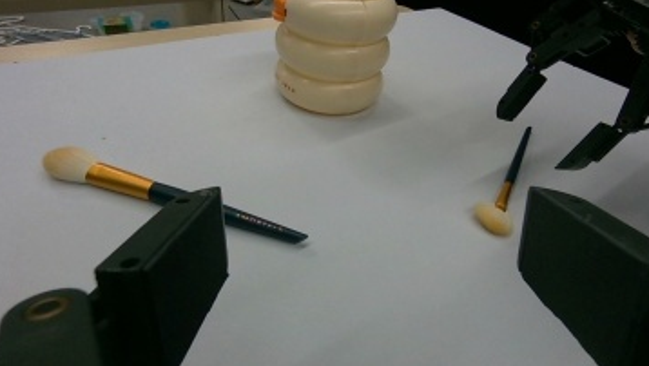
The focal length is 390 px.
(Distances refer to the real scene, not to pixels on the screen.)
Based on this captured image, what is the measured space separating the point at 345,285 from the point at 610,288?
163 mm

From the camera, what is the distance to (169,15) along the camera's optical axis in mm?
1669

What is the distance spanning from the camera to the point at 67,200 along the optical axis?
25.1 cm

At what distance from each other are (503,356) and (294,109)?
0.258 metres

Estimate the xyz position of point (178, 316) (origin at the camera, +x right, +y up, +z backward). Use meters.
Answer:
(-0.027, -0.025, -0.076)

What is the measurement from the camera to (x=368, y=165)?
30.9 centimetres

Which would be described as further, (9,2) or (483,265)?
(9,2)

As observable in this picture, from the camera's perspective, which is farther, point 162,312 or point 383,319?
point 383,319

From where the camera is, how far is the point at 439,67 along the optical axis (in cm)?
47.3

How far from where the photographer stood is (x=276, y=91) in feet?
1.269

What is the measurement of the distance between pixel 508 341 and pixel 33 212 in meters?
0.280

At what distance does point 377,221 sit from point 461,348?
3.70 inches

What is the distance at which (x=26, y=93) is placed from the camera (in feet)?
1.103

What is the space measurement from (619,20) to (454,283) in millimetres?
191

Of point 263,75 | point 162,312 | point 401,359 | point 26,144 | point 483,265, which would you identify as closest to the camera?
point 162,312

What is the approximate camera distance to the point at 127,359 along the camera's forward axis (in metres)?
0.070

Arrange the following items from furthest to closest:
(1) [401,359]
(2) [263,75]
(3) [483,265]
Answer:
(2) [263,75] → (3) [483,265] → (1) [401,359]

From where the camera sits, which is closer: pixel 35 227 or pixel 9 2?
pixel 35 227

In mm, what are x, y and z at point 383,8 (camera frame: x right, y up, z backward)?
(48, 140, -312)

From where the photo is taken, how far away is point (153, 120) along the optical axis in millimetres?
327

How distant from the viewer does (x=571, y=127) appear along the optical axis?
1.283 ft

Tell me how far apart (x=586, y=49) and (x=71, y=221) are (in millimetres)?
347

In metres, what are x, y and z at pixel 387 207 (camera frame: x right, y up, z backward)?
(0.044, -0.017, -0.275)
